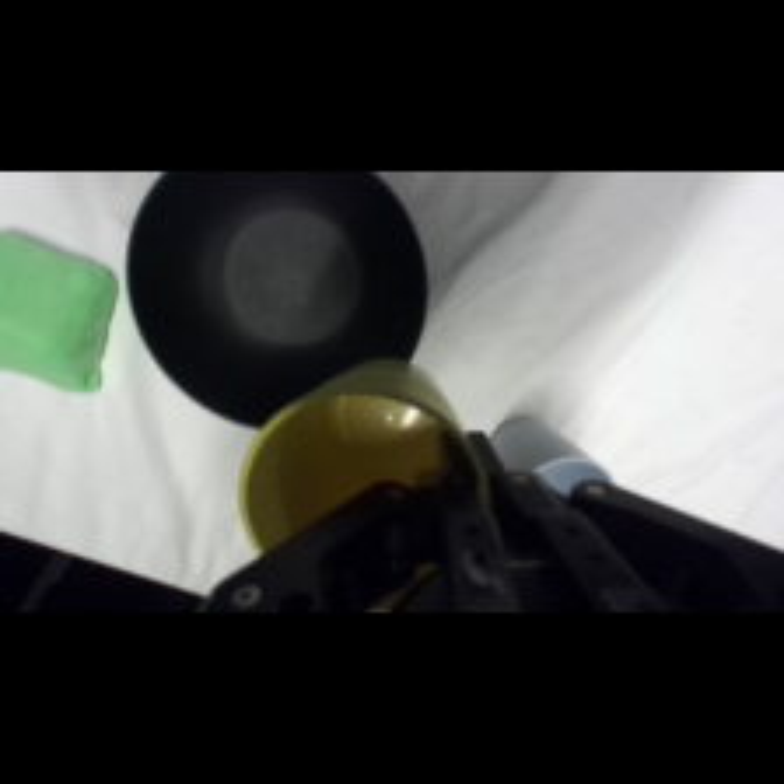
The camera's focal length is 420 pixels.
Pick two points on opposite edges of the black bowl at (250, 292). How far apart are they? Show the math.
Real size ≈ 17.6 cm
Edge pixels: (134, 299), (425, 299)
Size in pixels = 425 − 134 = 291 px
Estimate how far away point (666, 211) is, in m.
0.309
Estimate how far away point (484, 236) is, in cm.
30.6
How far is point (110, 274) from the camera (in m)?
0.293
